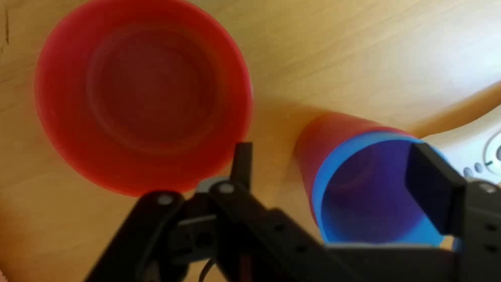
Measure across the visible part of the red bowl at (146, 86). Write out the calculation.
Physical size ≈ 11.8 cm
Edges: (36, 103), (250, 82)
Apparent size = √((250 − 36)² + (103 − 82)²) = 215 px
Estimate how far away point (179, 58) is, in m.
0.254
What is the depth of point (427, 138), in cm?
28.5
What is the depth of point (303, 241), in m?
0.089
